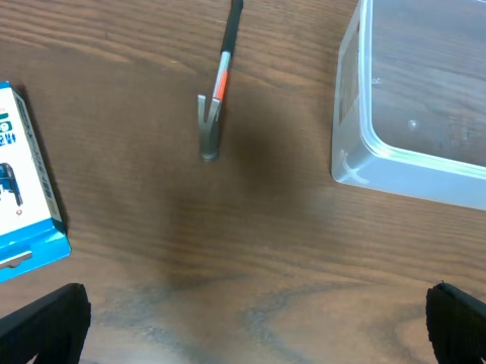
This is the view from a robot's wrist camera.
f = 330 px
Forward gap along the tool axis between gripper tips and the container at pixel [462, 122]?
Around 0.272 m.
Does the container at pixel [462, 122] lie left or right of the jaws?
Right.
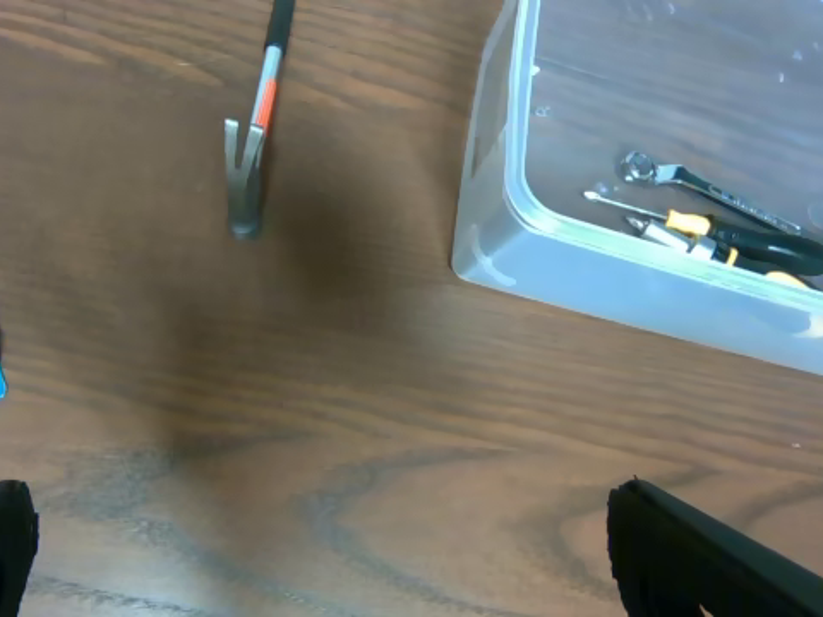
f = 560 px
Forward gap along the tool axis between gripper tips and the container at pixel [732, 86]?
Around 0.325 m.
Does the container at pixel [732, 86] lie left or right of the jaws?
Right.
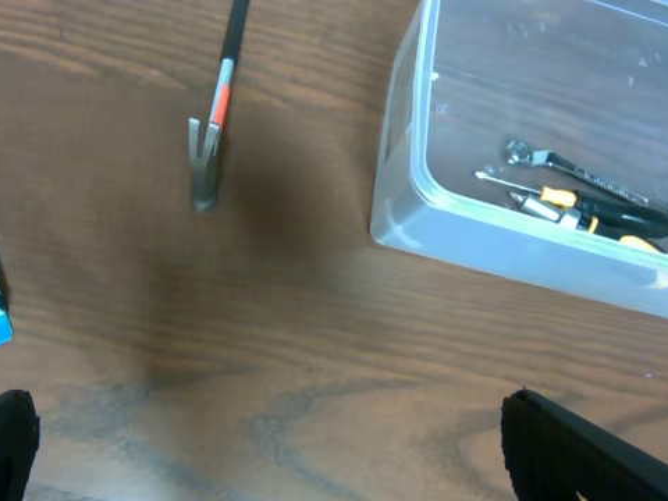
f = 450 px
Forward gap along the tool axis between gripper tips and the screwdriver at pixel [649, 223]?
Around 0.230 m.
Does the container at pixel [590, 78] lie left or right of the jaws?
Right.
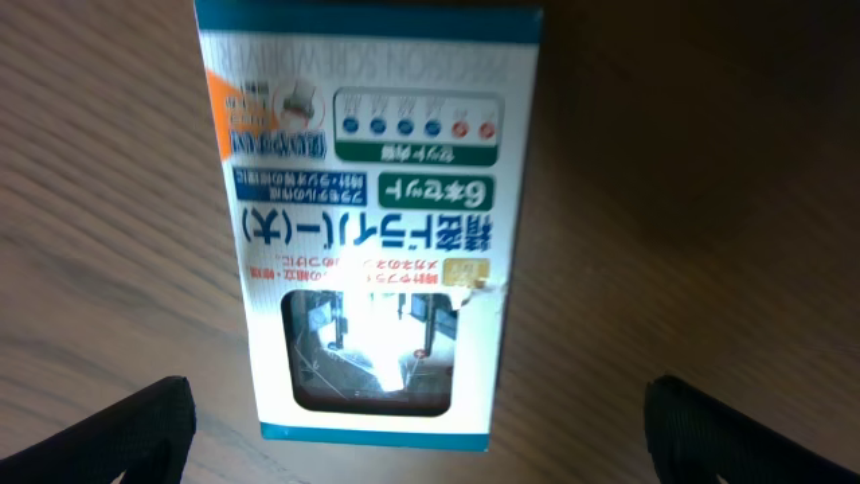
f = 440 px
Forward gap along the tool axis between gripper tips and the packet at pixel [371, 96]?
Around 0.033 m.
Does the packet lie left or right of the jaws?
Left.
